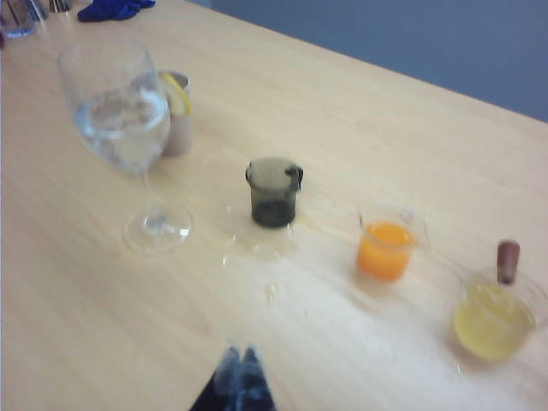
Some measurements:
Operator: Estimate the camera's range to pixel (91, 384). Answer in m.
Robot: about 0.317m
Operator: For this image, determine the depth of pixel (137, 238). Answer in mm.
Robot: about 427mm
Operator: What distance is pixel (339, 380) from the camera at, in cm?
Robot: about 32.1cm
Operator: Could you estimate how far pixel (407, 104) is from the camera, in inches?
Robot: about 25.3in
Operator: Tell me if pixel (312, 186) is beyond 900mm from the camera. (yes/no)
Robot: no
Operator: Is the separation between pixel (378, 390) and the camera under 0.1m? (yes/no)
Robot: no
